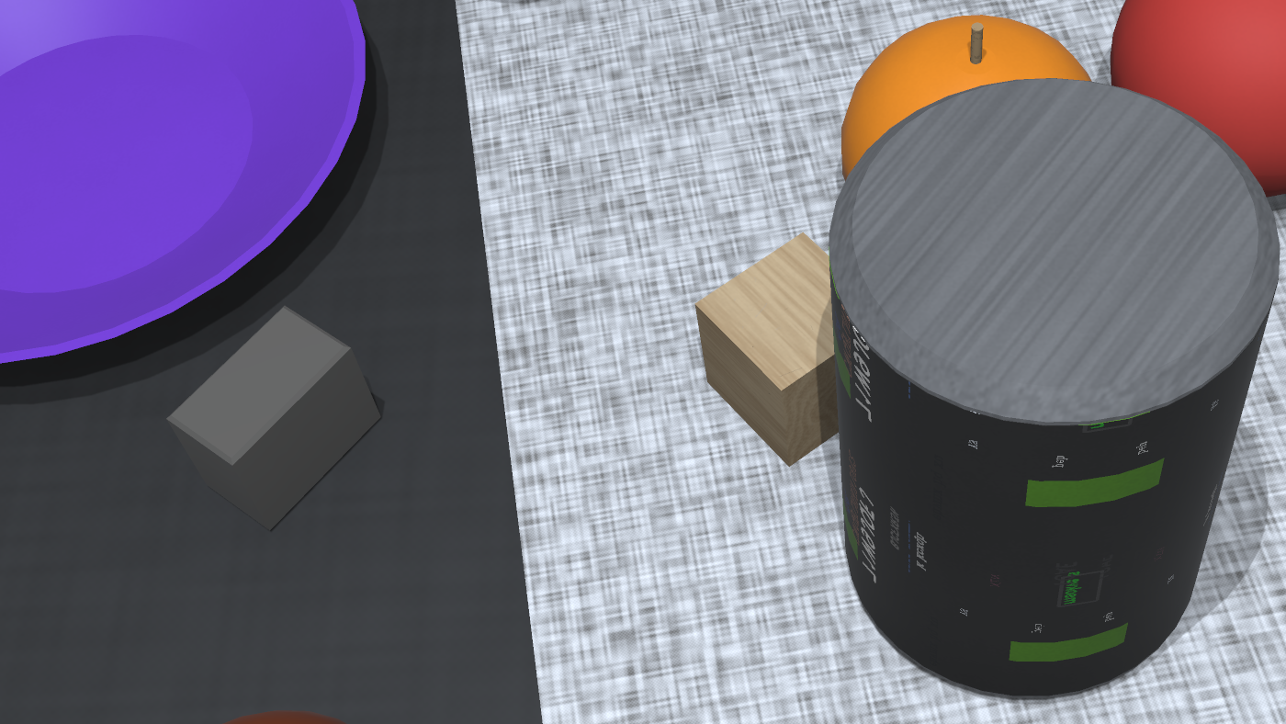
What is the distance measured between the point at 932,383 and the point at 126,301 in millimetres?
233

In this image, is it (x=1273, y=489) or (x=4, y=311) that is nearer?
(x=1273, y=489)

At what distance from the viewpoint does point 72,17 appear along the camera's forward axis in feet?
1.681

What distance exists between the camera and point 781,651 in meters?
0.379

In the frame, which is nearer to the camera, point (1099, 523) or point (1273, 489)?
point (1099, 523)

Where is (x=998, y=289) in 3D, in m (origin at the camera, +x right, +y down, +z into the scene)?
(0.058, -0.012, 0.290)

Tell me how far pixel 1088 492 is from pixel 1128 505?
1.1 centimetres

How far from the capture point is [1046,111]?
1.021 ft

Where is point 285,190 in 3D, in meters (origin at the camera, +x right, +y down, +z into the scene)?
(-0.090, -0.043, 0.450)

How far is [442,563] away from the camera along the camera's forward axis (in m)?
0.402

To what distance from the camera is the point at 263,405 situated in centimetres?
39.5

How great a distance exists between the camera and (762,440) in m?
0.410

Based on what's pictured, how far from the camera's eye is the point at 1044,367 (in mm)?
281

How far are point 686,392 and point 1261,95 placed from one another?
14.4 centimetres

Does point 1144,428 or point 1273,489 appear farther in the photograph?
point 1273,489

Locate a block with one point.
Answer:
[776, 347]

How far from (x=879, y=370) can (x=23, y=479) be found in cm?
23.3

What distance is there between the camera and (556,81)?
48.4 centimetres
